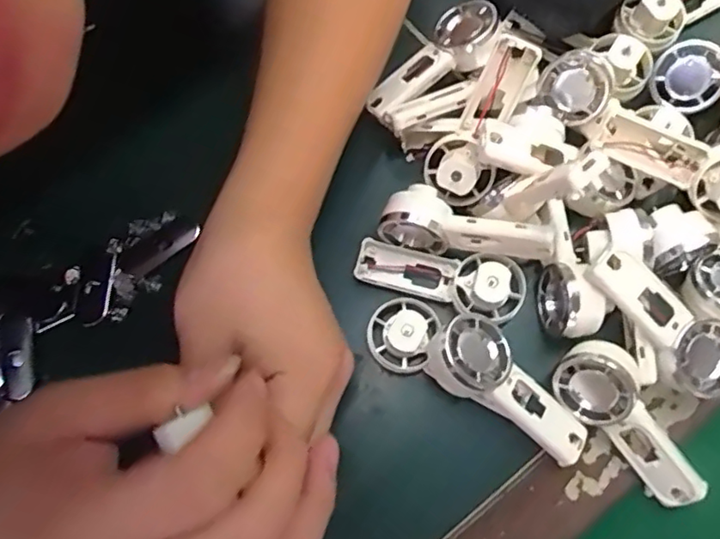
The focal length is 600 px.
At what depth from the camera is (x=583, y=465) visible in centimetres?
31.9

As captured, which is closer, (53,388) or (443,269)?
(53,388)

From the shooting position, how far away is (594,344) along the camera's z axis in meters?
0.307

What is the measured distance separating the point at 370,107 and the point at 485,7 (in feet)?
0.298

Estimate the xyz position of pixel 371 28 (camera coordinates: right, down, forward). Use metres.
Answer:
(0.007, -0.136, 0.338)

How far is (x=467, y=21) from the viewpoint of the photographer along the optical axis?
1.187ft

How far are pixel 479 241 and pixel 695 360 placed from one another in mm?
124

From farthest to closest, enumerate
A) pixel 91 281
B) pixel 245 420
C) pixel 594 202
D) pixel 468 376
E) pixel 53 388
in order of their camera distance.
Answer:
pixel 91 281
pixel 594 202
pixel 468 376
pixel 53 388
pixel 245 420

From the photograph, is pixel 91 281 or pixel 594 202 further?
pixel 91 281

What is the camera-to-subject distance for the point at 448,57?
358 millimetres

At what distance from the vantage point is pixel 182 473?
0.190 metres

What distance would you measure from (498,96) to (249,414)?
22.9 cm

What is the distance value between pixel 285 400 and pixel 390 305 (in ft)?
0.334

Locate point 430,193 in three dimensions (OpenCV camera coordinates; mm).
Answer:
(39, -42, 331)

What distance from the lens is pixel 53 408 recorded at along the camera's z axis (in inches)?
8.63

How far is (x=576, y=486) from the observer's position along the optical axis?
1.039ft

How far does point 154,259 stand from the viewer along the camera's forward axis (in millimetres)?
359

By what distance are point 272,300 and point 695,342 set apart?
215 millimetres

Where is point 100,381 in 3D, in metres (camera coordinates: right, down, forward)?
(-0.098, 0.042, 0.226)

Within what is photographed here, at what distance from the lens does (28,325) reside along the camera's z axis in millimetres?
354

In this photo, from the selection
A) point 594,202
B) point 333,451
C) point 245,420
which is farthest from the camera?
point 594,202

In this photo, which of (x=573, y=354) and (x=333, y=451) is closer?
(x=333, y=451)

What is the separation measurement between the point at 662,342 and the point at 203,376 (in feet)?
0.737
